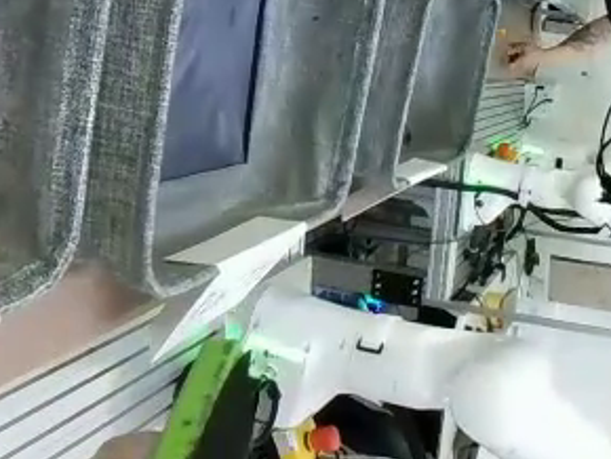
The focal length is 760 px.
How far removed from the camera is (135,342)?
802 millimetres

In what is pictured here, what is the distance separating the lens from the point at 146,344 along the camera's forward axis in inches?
32.42

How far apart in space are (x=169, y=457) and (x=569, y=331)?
1.94m

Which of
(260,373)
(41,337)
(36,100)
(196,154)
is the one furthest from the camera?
(260,373)

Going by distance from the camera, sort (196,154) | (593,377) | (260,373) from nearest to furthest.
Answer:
(196,154)
(260,373)
(593,377)

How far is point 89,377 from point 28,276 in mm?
434

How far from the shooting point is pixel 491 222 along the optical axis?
2.24 meters

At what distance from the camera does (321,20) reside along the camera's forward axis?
2.044ft

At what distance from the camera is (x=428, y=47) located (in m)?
0.97

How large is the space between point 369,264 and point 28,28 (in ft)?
6.02

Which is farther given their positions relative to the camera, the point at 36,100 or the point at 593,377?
the point at 593,377

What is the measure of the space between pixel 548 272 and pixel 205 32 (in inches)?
94.49

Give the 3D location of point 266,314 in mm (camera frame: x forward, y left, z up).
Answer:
(991, 52, -111)

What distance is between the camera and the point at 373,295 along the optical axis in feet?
6.91

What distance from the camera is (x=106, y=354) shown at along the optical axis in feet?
2.48

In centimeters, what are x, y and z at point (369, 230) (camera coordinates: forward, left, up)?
(223.9, -18.7, -0.4)

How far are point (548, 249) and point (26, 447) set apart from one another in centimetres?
236.8

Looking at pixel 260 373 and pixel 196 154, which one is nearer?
pixel 196 154

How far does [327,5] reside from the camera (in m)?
0.62

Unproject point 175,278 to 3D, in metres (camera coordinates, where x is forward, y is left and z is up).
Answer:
(0.446, 0.077, -0.029)

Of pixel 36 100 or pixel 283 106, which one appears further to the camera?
pixel 283 106

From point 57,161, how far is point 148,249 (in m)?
0.08

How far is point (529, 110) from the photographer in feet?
8.95
